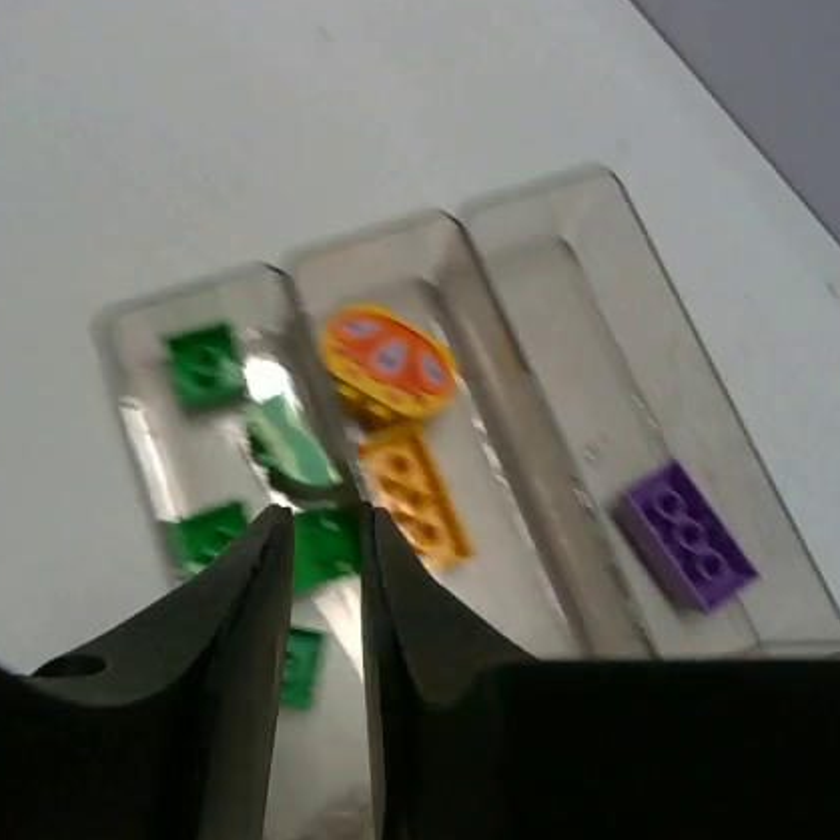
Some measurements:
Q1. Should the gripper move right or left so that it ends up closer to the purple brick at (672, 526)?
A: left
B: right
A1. B

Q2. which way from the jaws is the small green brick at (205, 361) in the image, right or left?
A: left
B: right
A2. A

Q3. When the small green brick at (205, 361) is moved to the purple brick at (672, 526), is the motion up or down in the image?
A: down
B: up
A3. A

